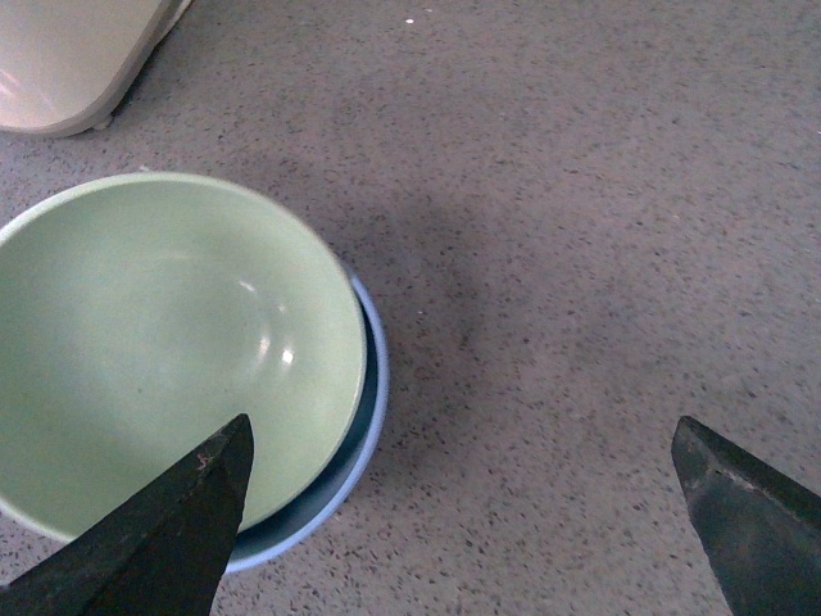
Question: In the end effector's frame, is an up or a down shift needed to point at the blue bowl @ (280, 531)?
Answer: Down.

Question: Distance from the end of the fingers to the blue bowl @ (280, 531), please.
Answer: 4.4 inches.

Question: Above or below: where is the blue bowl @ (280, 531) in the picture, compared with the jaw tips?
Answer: Below.

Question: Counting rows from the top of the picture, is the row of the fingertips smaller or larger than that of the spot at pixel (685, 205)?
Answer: Larger.

